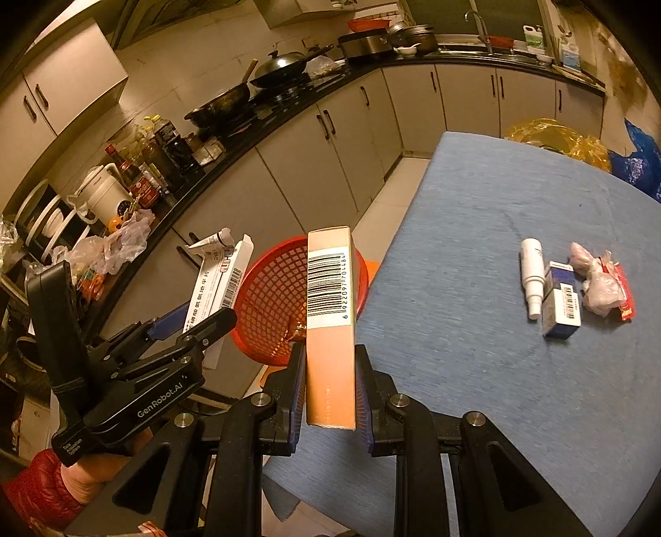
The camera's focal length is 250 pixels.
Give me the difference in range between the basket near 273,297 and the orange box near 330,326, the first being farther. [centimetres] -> 32.4
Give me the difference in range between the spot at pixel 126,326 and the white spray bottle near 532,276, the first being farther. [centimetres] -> 36.4
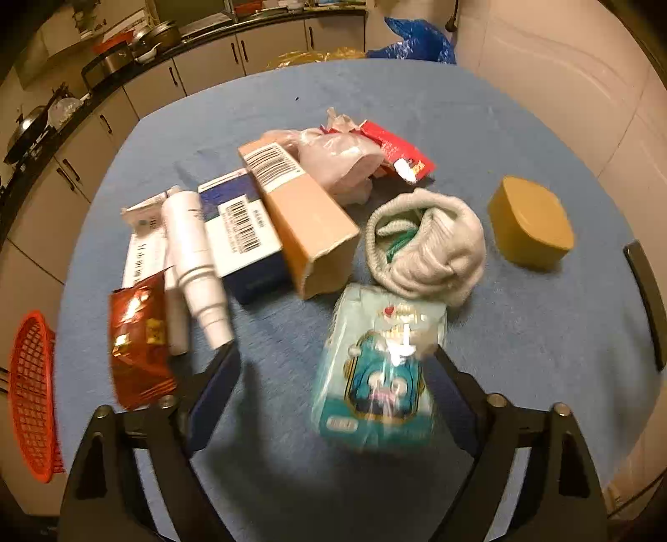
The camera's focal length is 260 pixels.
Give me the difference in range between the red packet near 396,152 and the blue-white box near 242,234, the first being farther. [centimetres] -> 5.7
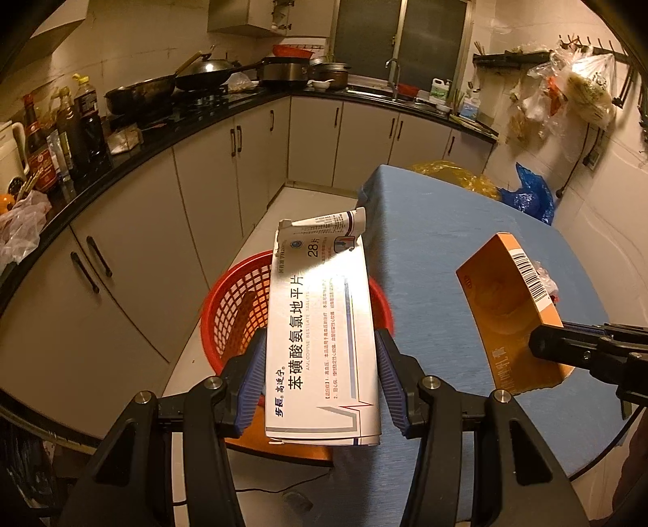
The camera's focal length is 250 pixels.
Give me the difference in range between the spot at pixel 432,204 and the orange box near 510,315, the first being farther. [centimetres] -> 36.8
